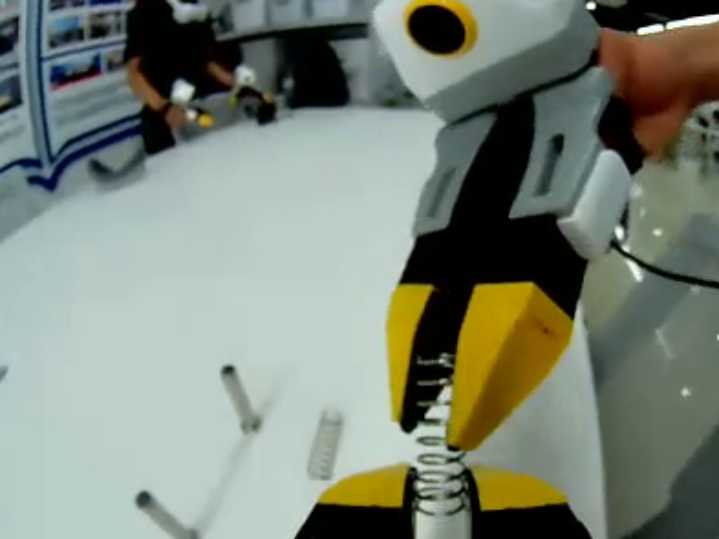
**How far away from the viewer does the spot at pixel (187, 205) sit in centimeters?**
66.5 cm

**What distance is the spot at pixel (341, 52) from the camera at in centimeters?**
214.8 cm

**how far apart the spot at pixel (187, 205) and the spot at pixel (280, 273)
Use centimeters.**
34.3 cm

